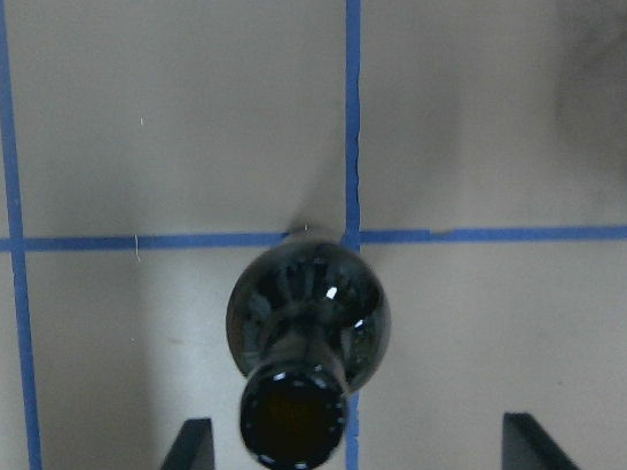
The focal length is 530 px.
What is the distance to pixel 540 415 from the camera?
0.39 m

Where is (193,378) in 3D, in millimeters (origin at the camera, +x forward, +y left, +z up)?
(394, 89, -107)

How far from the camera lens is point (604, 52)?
35.4 centimetres

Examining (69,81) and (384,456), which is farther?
(384,456)

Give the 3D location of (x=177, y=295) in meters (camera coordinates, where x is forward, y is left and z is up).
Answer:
(0.386, 0.099, -0.044)

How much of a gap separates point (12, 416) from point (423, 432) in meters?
0.31

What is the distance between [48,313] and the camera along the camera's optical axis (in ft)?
1.28

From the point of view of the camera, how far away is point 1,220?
0.38 meters

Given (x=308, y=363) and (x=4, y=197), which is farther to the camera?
(x=4, y=197)

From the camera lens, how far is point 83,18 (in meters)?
0.36

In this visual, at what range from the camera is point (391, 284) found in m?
0.38

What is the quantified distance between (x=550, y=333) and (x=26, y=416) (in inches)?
15.53

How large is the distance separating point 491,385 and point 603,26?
0.859 ft

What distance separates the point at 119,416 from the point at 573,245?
355mm

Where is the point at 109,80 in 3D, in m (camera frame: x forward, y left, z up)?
(0.366, 0.140, 0.106)

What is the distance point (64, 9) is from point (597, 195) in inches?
15.30

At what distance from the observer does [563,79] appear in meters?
0.36

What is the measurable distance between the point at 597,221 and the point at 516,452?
28.3 cm

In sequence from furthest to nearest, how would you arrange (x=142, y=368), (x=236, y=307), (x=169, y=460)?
(x=142, y=368)
(x=236, y=307)
(x=169, y=460)

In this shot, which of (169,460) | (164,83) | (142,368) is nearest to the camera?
(169,460)

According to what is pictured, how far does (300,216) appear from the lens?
0.38m

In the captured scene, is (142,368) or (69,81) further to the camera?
(142,368)

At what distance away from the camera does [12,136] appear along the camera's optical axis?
14.68 inches
